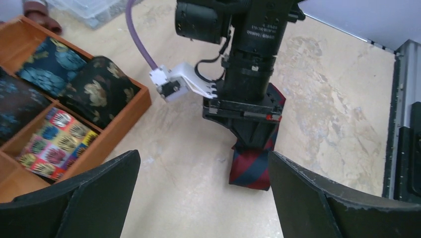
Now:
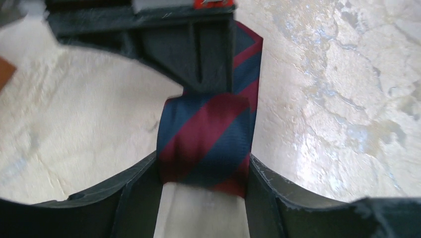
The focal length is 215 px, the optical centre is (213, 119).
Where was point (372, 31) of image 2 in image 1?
[344, 139]
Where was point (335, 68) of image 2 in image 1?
[321, 154]
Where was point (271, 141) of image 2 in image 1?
hidden
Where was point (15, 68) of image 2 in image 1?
[151, 104]
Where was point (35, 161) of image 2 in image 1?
[158, 161]
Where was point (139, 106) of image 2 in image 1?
[217, 146]
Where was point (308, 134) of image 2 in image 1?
hidden
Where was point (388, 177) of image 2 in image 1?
hidden
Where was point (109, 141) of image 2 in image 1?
[199, 161]
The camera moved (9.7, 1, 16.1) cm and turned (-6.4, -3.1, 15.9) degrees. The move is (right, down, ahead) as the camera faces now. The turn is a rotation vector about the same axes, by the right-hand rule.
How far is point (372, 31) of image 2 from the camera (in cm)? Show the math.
Match in image 1: (344, 139)
Lens distortion: small
With the camera's turn undone = (344, 139) rotated by (6.4, 3.1, -15.9) degrees = (358, 76)
Shift in y = 76 - 31 = 45 px
Pixels from centre = 76 - 119 = -43 px
Depth = (focal length × move down - pixels from centre × move ahead) / shift = (215 × 1 - (-43) × 16.1) / 45 = (215 - (-692.3)) / 45 = 907.3 / 45 = 20.2 cm
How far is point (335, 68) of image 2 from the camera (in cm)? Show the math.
Match in image 1: (321, 154)
Lens distortion: small
With the camera's turn undone = (321, 154) rotated by (6.4, 3.1, -15.9) degrees = (338, 97)
Shift in y = 97 - 68 = 29 px
Pixels from centre = 97 - 119 = -22 px
Depth = (focal length × move down - pixels from centre × move ahead) / shift = (215 × 1 - (-22) × 16.1) / 29 = (215 - (-354.2)) / 29 = 569.2 / 29 = 19.6 cm
